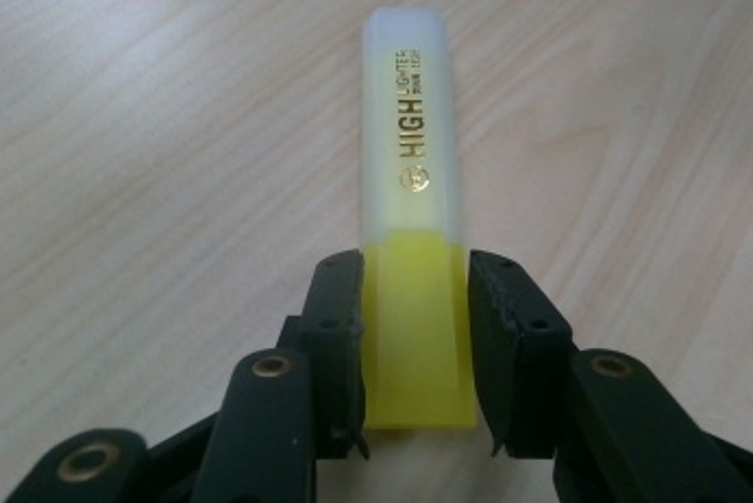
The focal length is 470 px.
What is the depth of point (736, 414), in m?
0.108
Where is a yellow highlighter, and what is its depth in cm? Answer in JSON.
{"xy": [416, 356], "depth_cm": 8.8}
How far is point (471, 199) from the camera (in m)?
0.129
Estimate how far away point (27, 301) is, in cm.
11.1
